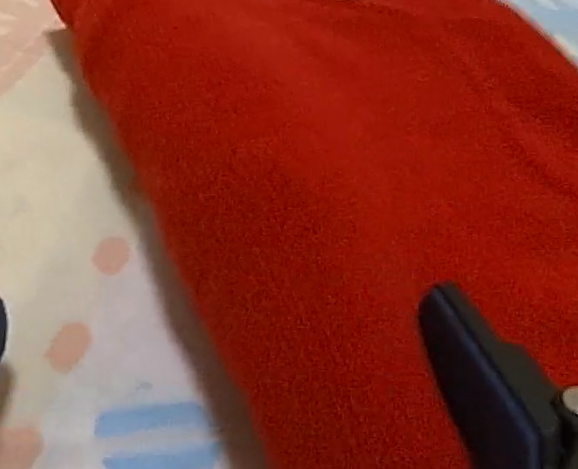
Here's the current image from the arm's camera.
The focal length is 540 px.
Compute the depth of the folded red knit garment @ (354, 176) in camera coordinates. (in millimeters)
116 mm
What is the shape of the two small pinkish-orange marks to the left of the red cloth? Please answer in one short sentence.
The marks are roughly oval.
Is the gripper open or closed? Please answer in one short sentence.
The gripper is open.
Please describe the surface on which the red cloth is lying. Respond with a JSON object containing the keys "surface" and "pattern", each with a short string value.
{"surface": "pale fabric, such as a sheet", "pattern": "pastel pinkish-orange and blue printed shapes"}
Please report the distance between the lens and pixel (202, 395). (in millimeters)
124 mm
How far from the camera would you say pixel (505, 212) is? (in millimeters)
136 mm
